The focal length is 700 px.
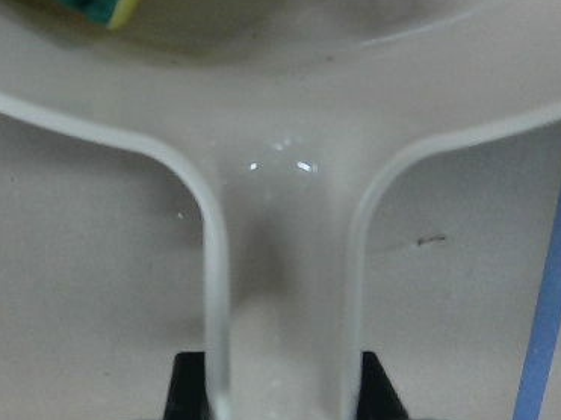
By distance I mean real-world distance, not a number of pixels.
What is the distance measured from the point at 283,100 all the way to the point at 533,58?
5.2 cm

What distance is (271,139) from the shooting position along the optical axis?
0.488 feet

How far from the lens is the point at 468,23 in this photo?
0.178m

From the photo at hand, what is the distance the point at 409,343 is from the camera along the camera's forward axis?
0.235 m

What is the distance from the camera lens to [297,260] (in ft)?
0.489

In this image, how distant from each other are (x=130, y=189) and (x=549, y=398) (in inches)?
6.32

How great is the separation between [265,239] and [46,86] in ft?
0.178

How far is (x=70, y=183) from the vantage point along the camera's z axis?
20.5 cm

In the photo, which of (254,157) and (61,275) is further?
(61,275)

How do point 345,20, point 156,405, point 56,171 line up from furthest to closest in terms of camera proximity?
point 156,405, point 56,171, point 345,20

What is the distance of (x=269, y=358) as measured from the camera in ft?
0.479

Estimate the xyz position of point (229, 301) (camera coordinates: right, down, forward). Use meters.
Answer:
(-0.010, 0.019, 0.141)

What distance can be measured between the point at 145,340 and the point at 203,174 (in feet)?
0.343

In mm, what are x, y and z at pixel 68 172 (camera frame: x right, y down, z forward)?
(-63, -11, 204)

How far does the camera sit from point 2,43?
0.477ft

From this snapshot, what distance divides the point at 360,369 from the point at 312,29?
0.089m

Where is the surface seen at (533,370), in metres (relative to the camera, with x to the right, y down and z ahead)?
(0.086, 0.055, 0.244)

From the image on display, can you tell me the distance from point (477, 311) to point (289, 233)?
110 millimetres

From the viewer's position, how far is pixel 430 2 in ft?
0.594

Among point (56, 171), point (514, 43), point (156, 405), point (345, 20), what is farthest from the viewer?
point (156, 405)

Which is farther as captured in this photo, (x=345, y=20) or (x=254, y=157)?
(x=345, y=20)

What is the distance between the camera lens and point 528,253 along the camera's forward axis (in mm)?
230

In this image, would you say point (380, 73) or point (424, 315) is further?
point (424, 315)
